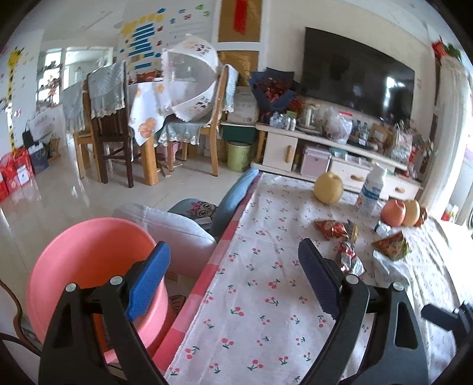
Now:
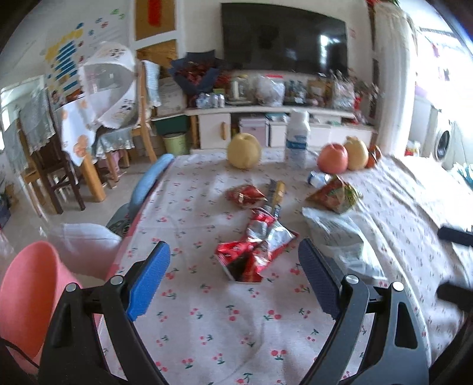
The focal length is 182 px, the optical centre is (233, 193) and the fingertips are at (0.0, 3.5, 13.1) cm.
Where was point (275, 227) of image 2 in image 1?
[357, 261]
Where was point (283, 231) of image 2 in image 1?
[360, 265]
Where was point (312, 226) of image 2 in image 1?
[378, 266]
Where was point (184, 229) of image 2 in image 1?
[282, 247]
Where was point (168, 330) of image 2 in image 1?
[269, 332]
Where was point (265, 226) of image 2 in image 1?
[350, 259]
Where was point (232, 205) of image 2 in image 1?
[319, 235]
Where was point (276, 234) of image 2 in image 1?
[357, 266]
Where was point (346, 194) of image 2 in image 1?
[402, 247]
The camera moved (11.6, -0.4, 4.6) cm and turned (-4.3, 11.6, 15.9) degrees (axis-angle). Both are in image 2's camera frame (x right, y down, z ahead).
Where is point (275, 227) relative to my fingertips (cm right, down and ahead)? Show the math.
In image 1: (357, 261)
Lens distortion: too large to triangulate
Depth by eye ≈ 22.3 cm
Right of the camera ≈ 5.3 cm
Down from the camera ≈ 4.3 cm
Offset = (right, down, depth) - fingertips = (5.3, 4.3, 22.3) - (0.0, 3.5, 13.1) = (5.3, 0.8, 9.2) cm
If I closed now, would that point be between the fingertips? no
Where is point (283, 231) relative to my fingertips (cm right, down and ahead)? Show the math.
In image 1: (360, 265)
Lens distortion: too large to triangulate
Depth by eye ≈ 22.6 cm
Right of the camera ≈ 6.4 cm
Down from the camera ≈ 4.9 cm
Offset = (right, down, depth) - fingertips = (6.4, 4.9, 22.6) - (0.0, 3.5, 13.1) = (6.4, 1.4, 9.5) cm
If I closed now, would that point be between the fingertips? no
